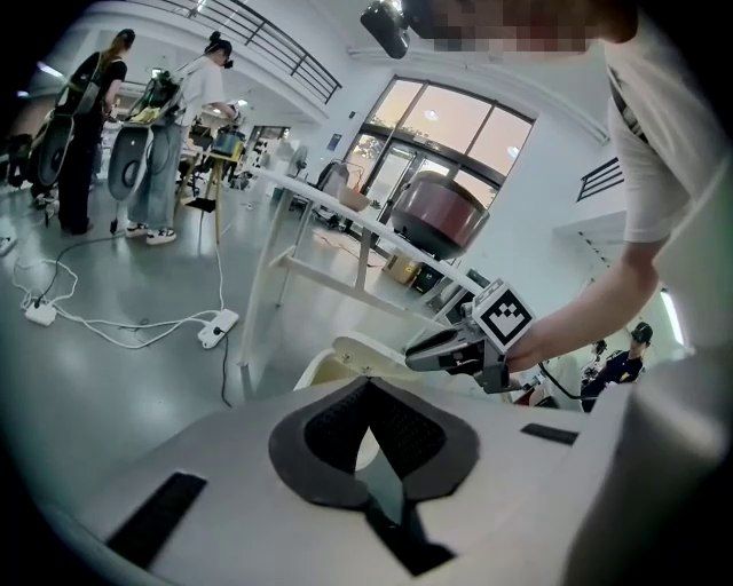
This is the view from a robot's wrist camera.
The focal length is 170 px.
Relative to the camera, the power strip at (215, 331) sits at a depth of 0.6 m.
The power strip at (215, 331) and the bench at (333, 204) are 0.8 m apart.
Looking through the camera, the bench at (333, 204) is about 0.3 m away.
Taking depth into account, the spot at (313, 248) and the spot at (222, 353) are 1.9 m apart.
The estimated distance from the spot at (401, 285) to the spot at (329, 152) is 3.7 m.
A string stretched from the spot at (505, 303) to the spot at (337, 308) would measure 1.3 m.
